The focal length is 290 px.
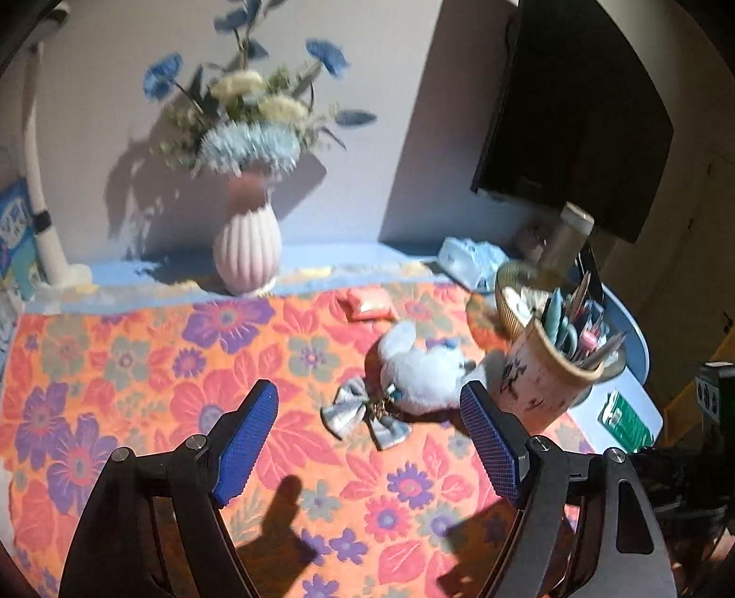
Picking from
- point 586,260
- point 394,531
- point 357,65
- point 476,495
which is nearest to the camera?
point 394,531

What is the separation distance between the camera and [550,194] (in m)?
0.470

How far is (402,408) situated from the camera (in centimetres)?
24.7

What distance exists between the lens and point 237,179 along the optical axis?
0.847 feet

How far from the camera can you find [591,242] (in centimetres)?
83.0

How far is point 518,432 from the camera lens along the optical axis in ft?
0.250

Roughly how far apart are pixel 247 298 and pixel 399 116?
359 mm

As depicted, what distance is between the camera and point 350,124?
1.159ft

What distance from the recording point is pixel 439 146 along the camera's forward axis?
45.2cm

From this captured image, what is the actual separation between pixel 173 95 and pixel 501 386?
0.540 meters

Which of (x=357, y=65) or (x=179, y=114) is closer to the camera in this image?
(x=179, y=114)

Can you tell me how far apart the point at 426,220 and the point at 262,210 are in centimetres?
34.5

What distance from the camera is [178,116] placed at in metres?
0.241

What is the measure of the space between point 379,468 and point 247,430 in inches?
7.10

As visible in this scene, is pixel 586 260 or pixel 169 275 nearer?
pixel 169 275

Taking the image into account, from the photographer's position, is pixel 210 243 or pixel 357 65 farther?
pixel 210 243

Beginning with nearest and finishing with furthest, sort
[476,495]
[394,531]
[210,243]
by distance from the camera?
[394,531]
[476,495]
[210,243]

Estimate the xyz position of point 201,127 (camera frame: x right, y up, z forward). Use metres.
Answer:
(-0.189, 0.198, 0.250)

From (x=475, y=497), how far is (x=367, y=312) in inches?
9.43

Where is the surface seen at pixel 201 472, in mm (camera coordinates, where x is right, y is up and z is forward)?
(-45, -46, 58)

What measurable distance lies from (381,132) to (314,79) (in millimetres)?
139

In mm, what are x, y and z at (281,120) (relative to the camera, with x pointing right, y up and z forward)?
(-87, 183, 247)

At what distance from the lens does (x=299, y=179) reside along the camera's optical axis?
1.376 feet
